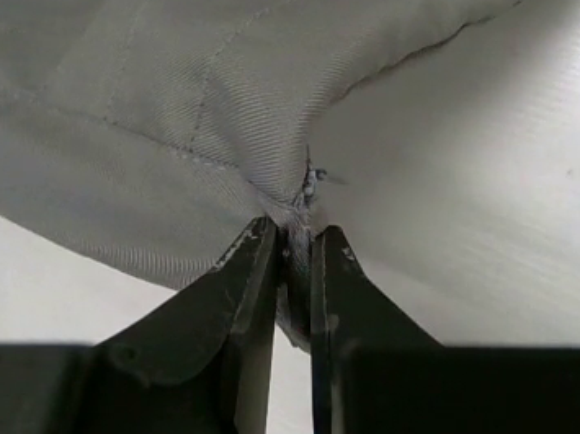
what depth is point (25, 2) at
Answer in centimetres.
Answer: 31.1 cm
Could you estimate how far point (463, 17) is from the camera, in centimetres?
Answer: 24.6 cm
Tell me the distance between point (535, 191) and point (399, 330). Answer in centimetres.
Answer: 19.1 cm
Using depth, how far is point (25, 2) from point (366, 361), in centimetres?
Answer: 32.7 cm
